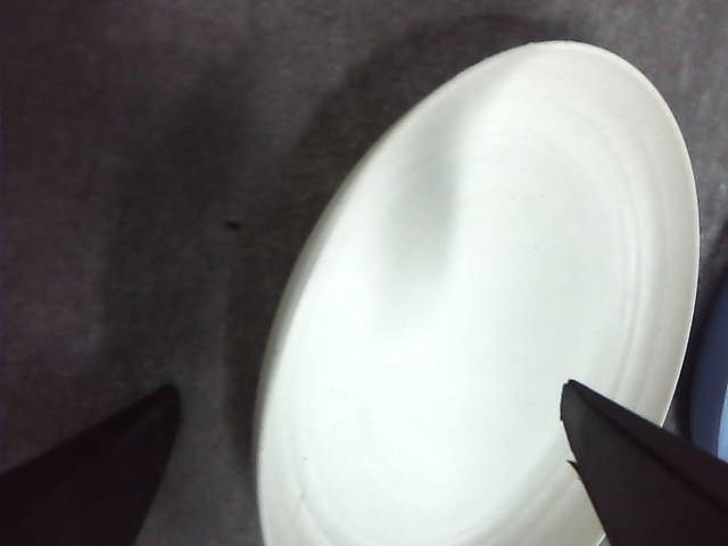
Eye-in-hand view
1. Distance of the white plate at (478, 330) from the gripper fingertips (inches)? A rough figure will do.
3 in
